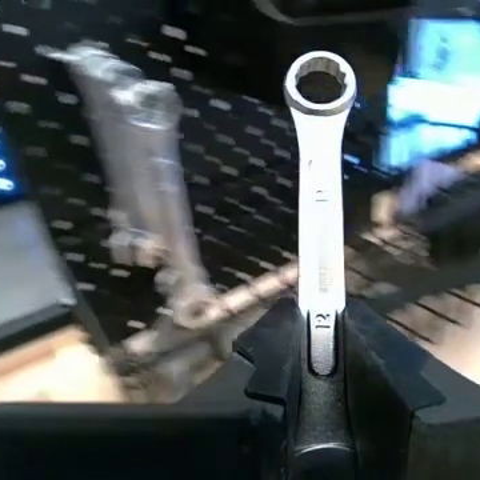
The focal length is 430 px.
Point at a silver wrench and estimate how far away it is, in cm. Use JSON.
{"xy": [319, 118], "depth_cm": 10.8}
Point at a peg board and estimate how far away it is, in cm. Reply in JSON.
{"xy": [239, 147], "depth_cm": 34.0}
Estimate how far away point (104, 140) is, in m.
0.242
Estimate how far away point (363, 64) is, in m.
0.219
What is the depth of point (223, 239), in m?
0.366
